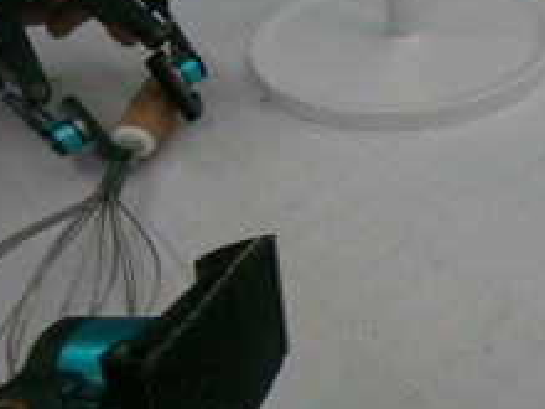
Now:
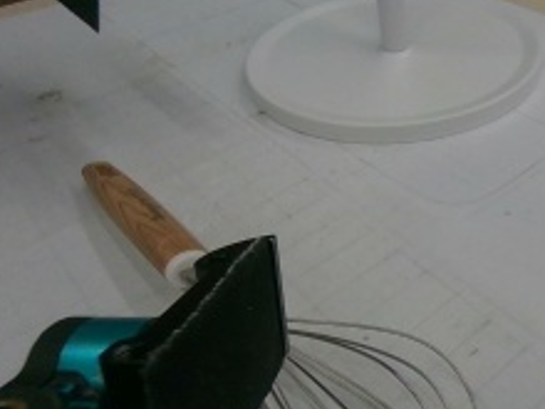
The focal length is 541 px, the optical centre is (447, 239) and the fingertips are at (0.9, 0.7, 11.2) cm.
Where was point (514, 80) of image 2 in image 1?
[527, 65]
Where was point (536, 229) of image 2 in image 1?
out of view
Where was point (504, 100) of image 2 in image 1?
[517, 85]
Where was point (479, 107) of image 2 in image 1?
[491, 93]
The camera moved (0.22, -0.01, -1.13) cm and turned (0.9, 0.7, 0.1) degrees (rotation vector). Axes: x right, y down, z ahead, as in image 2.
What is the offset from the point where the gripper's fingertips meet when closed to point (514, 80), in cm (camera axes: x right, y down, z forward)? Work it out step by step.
Same point in image 1: (527, 65)
Lens distortion: small
Corrected for the turn = (527, 65) rotated by (-0.9, -0.7, -0.1) degrees = (520, 74)
Parallax in x = 520 - 514 = 6 px, too small to triangulate
Estimated depth: about 34.3 cm
Right of the camera = (x - centre x) * depth / focal length = (514 - 447) * 34.3 / 541 = 4.2 cm
Down from the camera = (y - centre y) * depth / focal length = (80 - 239) * 34.3 / 541 = -10.1 cm
From the fingertips = (right, down, depth) - fingertips = (4.2, -10.1, 34.3) - (0.9, 0.7, 11.2) = (3.3, -10.8, 23.1) cm
Between the fingers? no
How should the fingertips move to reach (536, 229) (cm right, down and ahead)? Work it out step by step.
Same point in image 1: out of view, so can't triangulate
Estimated depth: about 26.1 cm
Right of the camera = (x - centre x) * depth / focal length = (536 - 447) * 26.1 / 541 = 4.3 cm
Down from the camera = (y - centre y) * depth / focal length = (229 - 239) * 26.1 / 541 = -0.5 cm
From the fingertips = (right, down, depth) - fingertips = (4.3, -0.5, 26.1) - (0.9, 0.7, 11.2) = (3.4, -1.2, 14.9) cm
Between the fingers? no
